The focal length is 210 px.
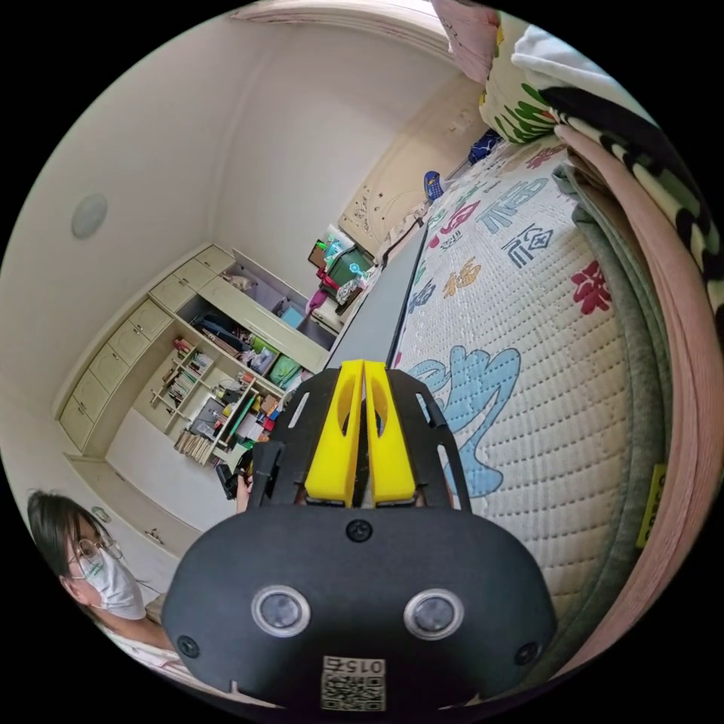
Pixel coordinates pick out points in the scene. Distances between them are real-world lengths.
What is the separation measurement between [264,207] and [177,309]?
208.3 cm

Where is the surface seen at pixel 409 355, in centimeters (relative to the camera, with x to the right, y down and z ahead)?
(7.9, -2.8, 35.9)

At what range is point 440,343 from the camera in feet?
0.971

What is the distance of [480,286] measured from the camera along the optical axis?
0.274m

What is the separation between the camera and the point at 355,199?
212.8 cm

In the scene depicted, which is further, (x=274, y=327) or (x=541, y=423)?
(x=274, y=327)

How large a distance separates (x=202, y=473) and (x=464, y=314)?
3.987 m

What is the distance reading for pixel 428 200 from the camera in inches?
69.48

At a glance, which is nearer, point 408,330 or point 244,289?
point 408,330

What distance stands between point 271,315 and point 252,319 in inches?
13.50

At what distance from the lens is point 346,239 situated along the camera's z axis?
2.530 m

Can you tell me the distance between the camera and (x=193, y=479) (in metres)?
2.521

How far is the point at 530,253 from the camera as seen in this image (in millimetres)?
202

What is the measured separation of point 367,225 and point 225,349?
2729 mm

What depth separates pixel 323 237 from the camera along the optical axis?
2.685 m

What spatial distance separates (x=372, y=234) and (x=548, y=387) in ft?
9.319

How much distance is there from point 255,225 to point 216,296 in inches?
52.70

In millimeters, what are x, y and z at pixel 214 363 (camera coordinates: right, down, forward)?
(-2567, -155, 3185)

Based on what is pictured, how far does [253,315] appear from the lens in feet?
10.748

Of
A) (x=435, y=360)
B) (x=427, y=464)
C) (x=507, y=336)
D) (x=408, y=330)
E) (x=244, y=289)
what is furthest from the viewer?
(x=244, y=289)

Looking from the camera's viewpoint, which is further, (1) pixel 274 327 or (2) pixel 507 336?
(1) pixel 274 327

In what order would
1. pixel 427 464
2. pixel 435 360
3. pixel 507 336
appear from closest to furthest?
1. pixel 427 464
2. pixel 507 336
3. pixel 435 360

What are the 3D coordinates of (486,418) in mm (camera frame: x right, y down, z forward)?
(107, 40, 166)
